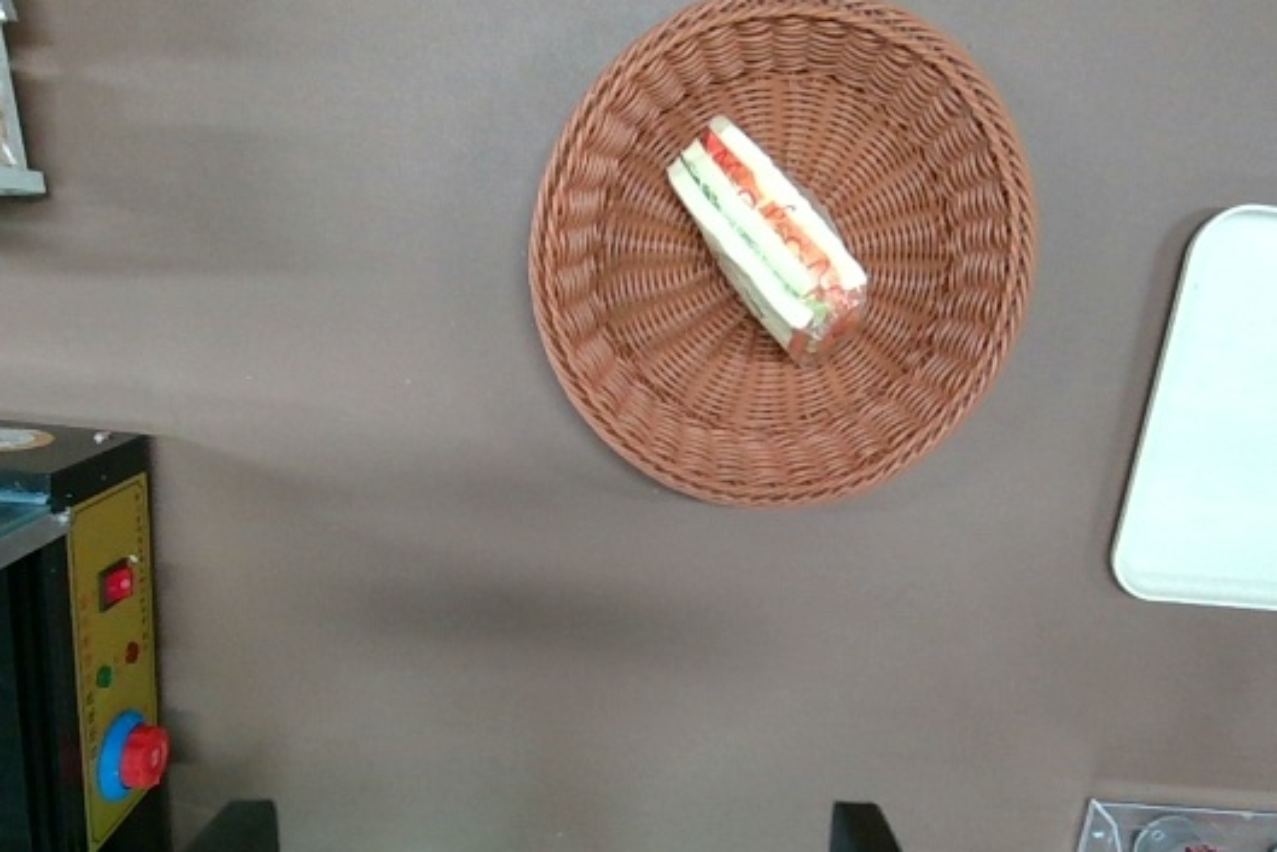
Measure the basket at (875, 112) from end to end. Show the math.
Real span ≈ 29.2 cm
Opposite edges: (597, 430), (967, 60)
Span in pixels = √((967 - 597)² + (430 - 60)²) = 523 px
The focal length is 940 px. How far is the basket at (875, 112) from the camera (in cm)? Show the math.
Distance = focal length · real span / span in pixels = 940 · 29.2 / 523 = 52.5 cm
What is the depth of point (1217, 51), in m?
0.56
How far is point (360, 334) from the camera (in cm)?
60.4
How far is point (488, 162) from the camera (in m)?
0.57
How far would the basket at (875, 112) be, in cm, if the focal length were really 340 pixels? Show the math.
Distance = focal length · real span / span in pixels = 340 · 29.2 / 523 = 19.0 cm
